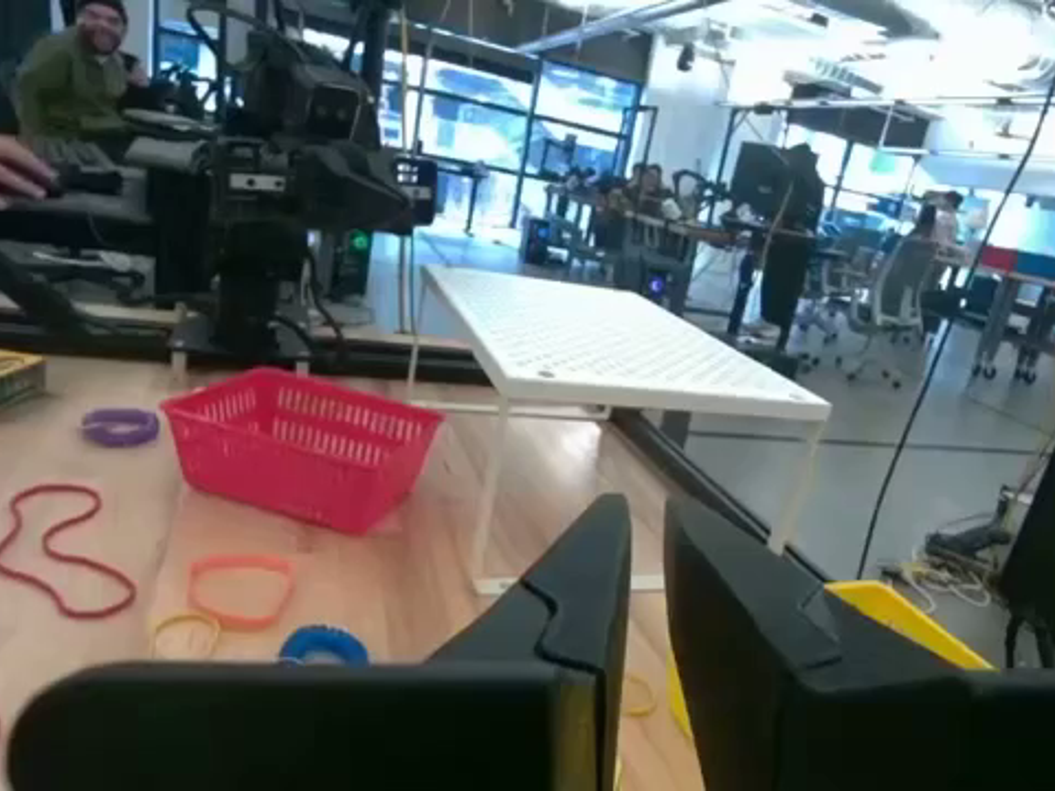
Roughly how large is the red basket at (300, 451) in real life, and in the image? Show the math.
Physical size ≈ 16.3 cm
Edges: (162, 409), (414, 479)
Size in pixels = √((414 − 162)² + (479 − 409)²) = 262 px
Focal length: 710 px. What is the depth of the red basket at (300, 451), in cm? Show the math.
Depth = focal length × physical size / size in pixels = 710 × 16.3 / 262 = 44.2 cm
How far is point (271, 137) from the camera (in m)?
0.58
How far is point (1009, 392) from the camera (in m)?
4.48
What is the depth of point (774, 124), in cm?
427.9
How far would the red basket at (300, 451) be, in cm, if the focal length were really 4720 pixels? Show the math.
Depth = focal length × physical size / size in pixels = 4720 × 16.3 / 262 = 293.6 cm
